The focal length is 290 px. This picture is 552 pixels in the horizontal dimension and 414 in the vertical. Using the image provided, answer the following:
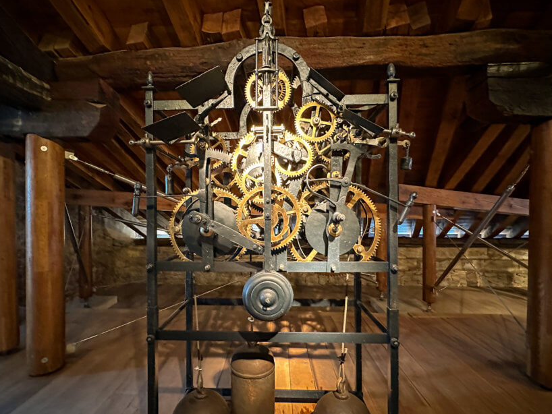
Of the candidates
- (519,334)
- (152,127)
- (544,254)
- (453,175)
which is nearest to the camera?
(152,127)

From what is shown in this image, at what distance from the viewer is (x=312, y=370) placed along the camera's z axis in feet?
7.77

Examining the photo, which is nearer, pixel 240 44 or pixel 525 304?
pixel 240 44

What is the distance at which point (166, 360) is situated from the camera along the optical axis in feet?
8.03

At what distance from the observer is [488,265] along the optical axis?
576cm

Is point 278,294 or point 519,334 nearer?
point 278,294

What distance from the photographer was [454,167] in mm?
3856

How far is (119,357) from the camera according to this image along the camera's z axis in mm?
2492

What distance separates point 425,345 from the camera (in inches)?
111

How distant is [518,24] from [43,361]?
441cm

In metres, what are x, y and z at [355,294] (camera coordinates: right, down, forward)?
(0.55, 0.61, 2.04)

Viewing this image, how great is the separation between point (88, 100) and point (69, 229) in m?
3.10

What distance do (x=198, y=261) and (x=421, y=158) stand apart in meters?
3.32

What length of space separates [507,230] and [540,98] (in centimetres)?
482

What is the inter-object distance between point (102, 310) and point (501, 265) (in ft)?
22.6

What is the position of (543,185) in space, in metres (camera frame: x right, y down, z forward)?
(1.92, -0.15, 2.20)

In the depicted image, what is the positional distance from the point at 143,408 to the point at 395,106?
7.68 feet

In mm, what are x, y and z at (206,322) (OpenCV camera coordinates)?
(-771, 1281, 3181)

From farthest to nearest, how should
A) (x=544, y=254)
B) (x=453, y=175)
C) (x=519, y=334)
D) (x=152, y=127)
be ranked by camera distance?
(x=453, y=175)
(x=519, y=334)
(x=544, y=254)
(x=152, y=127)

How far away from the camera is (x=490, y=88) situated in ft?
7.26

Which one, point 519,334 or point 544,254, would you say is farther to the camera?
point 519,334

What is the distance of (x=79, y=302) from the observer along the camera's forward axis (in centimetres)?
438

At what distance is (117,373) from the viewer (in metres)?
2.25
